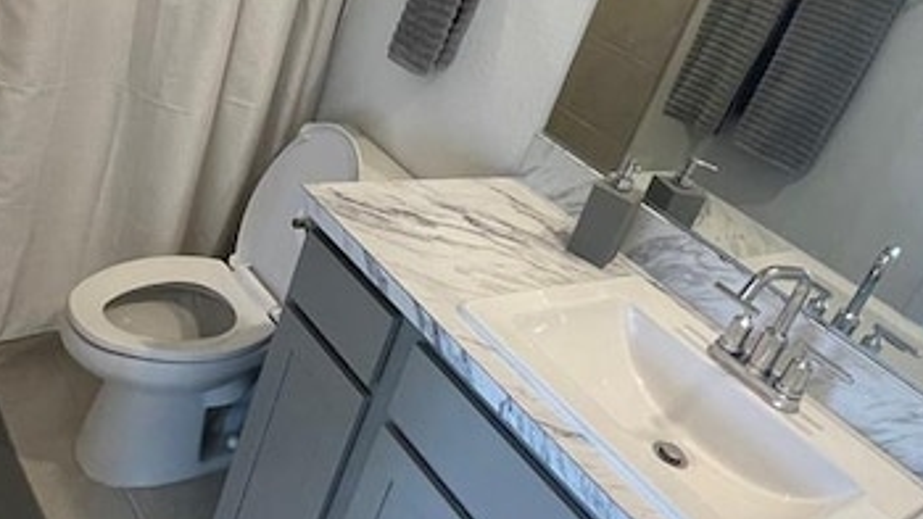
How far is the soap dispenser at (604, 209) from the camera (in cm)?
154.2
